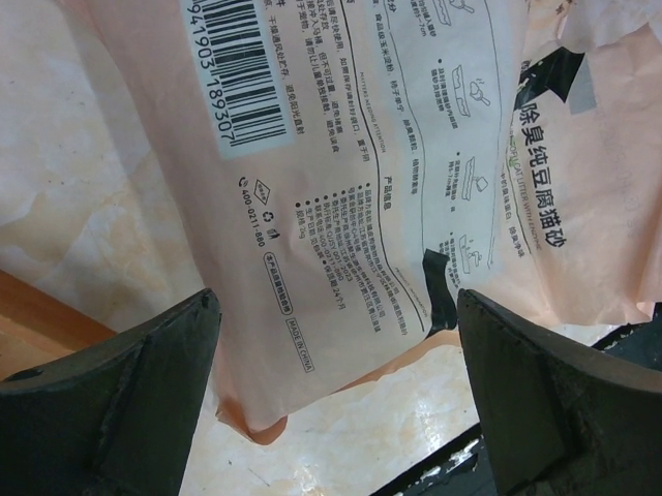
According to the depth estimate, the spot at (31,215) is 8 inches from the camera.
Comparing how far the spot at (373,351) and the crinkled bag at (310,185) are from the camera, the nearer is the crinkled bag at (310,185).
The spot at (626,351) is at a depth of 14 inches.
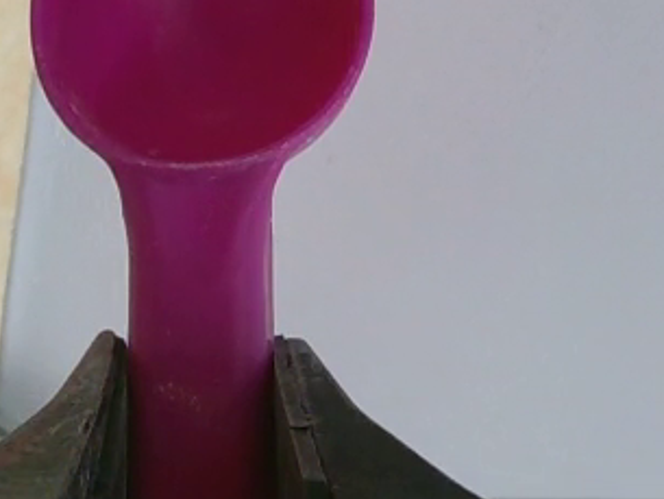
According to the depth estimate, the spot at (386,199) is 17 inches from the camera.
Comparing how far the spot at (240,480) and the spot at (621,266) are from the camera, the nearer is the spot at (240,480).
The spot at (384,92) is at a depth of 16 inches.
